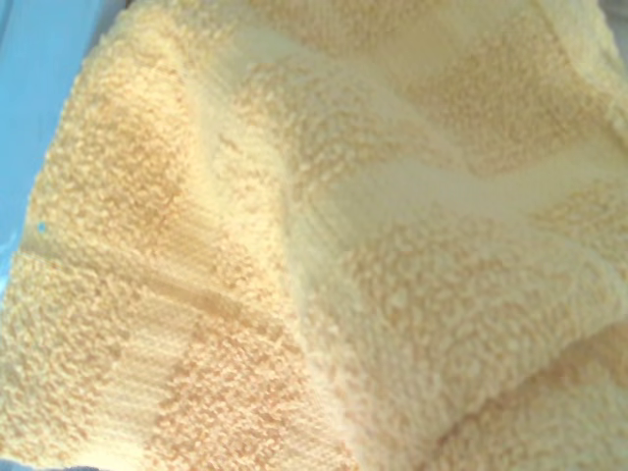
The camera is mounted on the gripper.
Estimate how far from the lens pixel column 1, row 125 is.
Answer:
15.7 centimeters
